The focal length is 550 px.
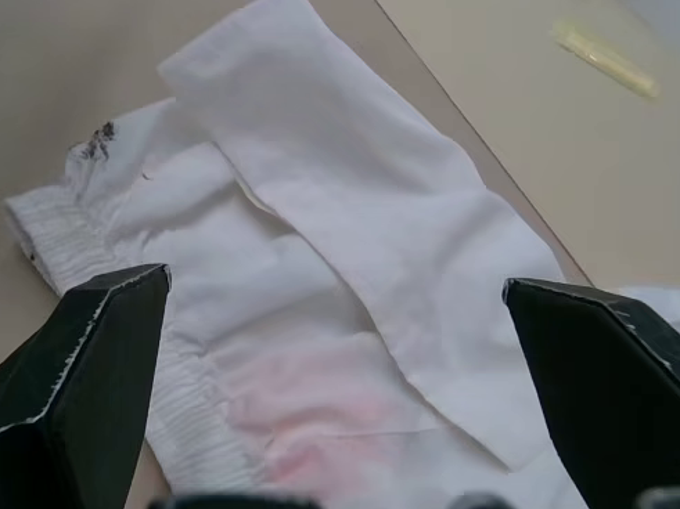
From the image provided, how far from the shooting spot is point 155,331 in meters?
0.093

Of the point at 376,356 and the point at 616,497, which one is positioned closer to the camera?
the point at 616,497

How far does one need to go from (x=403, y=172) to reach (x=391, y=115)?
2.6 cm

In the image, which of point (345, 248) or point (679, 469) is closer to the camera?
point (679, 469)

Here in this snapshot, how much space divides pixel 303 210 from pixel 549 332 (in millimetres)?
150

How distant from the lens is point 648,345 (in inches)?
2.69

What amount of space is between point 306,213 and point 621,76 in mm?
422

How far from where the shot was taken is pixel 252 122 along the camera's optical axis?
227 millimetres

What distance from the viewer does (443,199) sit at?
0.837 ft

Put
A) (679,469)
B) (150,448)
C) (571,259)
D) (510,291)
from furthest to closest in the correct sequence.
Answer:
(571,259)
(150,448)
(510,291)
(679,469)

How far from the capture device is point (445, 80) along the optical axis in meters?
0.375

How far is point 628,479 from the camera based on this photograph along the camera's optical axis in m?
0.072

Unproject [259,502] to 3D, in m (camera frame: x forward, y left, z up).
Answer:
(0.051, 0.008, -0.024)

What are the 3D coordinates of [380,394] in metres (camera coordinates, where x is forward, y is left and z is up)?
(0.220, -0.016, -0.056)

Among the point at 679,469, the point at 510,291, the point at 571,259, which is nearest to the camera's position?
the point at 679,469

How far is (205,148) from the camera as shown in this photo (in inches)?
8.79

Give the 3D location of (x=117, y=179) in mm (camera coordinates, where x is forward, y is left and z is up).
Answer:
(203, 85, 29)

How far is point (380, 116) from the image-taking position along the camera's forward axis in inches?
9.34

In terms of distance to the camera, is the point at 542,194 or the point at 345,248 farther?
the point at 542,194

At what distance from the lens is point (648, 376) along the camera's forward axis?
67mm

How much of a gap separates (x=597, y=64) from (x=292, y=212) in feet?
1.348

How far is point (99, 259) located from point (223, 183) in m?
0.058

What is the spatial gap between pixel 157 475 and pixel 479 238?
6.68 inches
